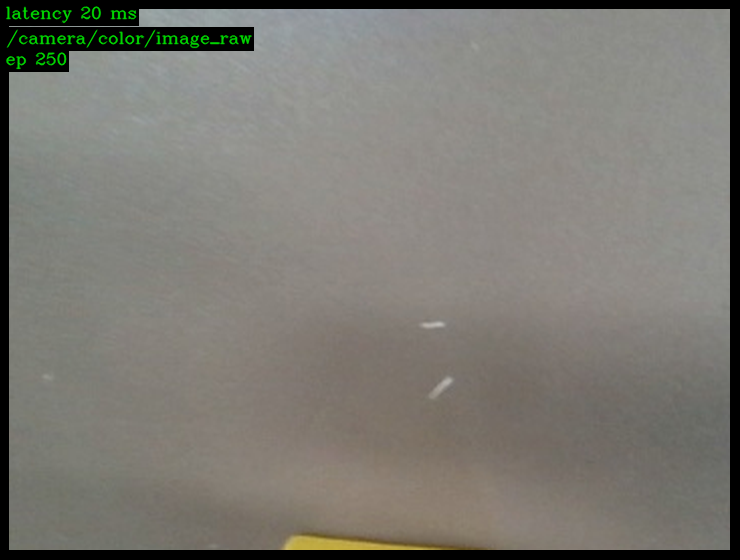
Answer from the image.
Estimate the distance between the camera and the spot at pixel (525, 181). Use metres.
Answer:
About 0.161 m from the camera.
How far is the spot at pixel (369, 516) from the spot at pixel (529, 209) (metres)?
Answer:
Best guess: 0.077 m.
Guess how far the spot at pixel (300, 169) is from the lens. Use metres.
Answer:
I'd estimate 0.166 m.
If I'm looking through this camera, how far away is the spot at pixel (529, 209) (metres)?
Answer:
Its depth is about 0.161 m.
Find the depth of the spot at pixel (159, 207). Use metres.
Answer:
Its depth is about 0.170 m.
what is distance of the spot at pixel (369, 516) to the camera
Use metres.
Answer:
It's roughly 0.173 m from the lens.
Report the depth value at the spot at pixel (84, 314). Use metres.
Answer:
0.175 m or so.
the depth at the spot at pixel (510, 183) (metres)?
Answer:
I'd estimate 0.161 m.
